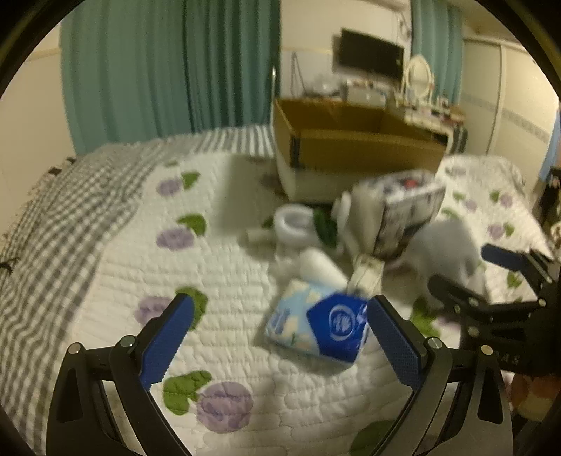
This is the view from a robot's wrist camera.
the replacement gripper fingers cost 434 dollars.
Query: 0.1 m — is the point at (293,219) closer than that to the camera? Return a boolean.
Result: false
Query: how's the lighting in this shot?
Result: it's bright and fairly even, so the things on the bed are easy to see.
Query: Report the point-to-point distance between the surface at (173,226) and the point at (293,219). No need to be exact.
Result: 0.15 m
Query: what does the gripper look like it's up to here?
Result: picking up or sorting small items
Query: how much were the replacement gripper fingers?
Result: they cost 434 dollars.
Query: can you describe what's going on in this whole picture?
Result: a black gripper is reaching over a bed covered with a white quilt that has purple flowers and green leaves. a pile of small items, including a light blue packet and some whitish objects, sits on it near an open brown box. behind the bed there are teal curtains and a dark screen up on the wall.
